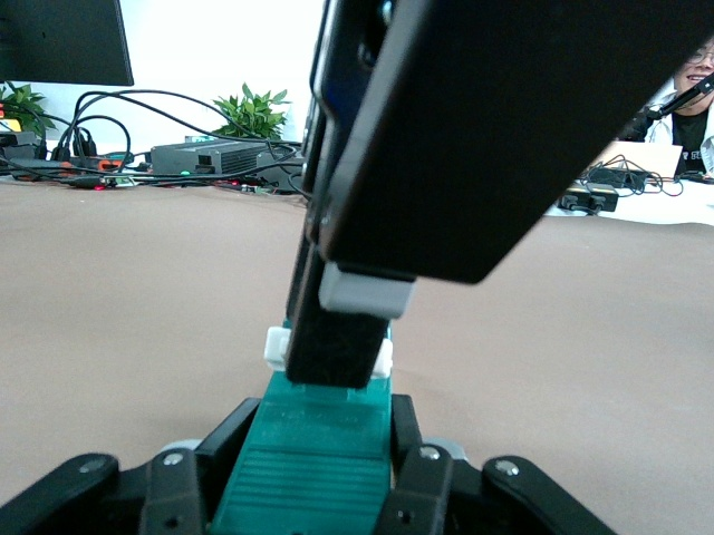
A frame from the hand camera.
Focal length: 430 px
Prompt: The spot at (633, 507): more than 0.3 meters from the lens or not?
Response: Nope

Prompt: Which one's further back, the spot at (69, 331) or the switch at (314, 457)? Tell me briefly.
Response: The spot at (69, 331), by depth.

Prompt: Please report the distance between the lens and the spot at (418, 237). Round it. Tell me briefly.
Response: About 0.08 meters.

